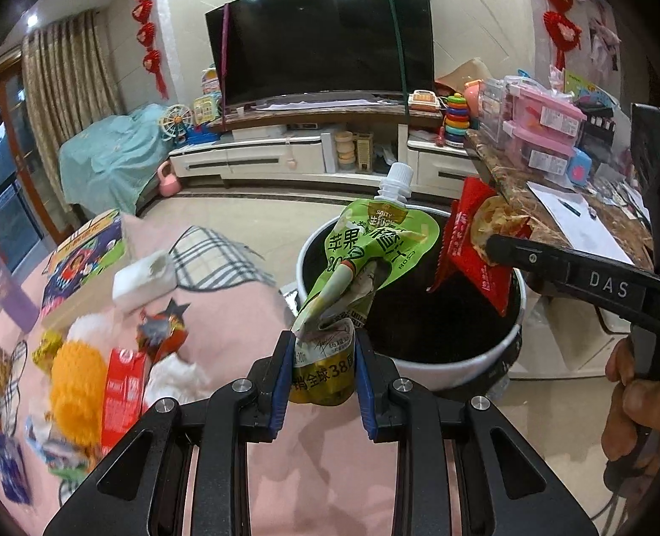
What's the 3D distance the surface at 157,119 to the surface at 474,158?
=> Approx. 191.7 centimetres
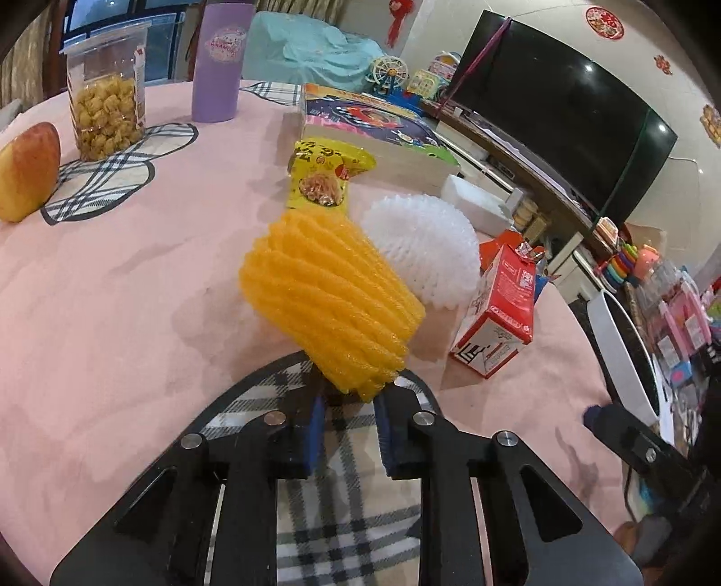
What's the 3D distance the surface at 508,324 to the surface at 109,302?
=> Approx. 21.3 centimetres
